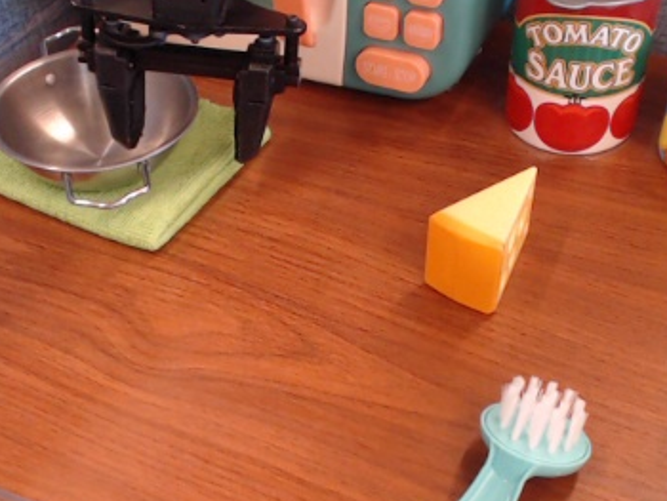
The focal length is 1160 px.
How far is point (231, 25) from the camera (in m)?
0.500
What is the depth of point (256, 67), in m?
0.506
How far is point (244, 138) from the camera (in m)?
0.530
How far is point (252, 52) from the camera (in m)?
0.511
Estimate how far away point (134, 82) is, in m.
0.534
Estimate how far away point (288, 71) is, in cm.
51.5
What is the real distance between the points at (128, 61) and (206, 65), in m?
0.034
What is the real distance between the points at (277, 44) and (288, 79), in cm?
1.7
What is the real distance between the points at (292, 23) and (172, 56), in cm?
5.6
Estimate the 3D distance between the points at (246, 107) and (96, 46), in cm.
7.1
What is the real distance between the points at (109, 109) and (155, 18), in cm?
5.1
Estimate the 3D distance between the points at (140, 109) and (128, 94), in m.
0.028
